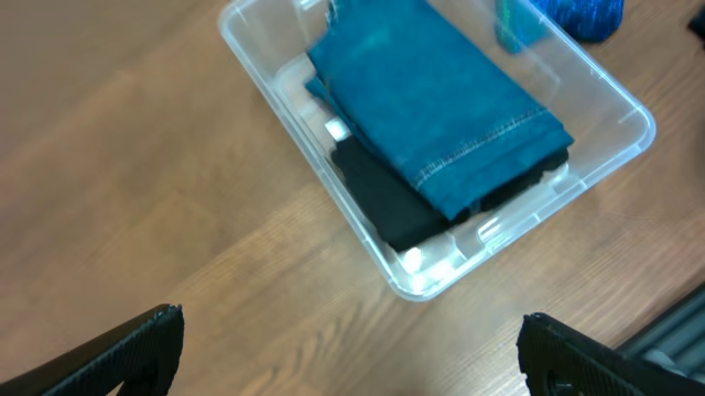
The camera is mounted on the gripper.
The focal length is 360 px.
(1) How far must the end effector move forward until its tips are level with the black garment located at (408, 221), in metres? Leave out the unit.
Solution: 0.270
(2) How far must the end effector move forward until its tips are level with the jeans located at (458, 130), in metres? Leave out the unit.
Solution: 0.297
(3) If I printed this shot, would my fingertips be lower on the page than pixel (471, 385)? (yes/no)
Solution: no
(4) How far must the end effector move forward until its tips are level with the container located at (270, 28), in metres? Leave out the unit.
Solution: 0.425
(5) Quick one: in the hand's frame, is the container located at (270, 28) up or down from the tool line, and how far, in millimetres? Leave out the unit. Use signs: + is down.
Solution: -69
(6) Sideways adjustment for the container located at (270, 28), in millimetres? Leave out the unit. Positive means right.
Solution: -105
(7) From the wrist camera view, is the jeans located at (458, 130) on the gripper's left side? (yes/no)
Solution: no
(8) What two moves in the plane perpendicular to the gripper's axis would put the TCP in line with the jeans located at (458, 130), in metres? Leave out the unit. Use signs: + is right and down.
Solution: 0.110, 0.028
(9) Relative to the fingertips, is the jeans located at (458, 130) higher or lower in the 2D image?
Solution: higher
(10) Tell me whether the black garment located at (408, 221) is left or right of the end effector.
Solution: right
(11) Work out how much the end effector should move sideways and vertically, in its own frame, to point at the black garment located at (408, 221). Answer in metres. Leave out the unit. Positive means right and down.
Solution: 0.059, 0.122
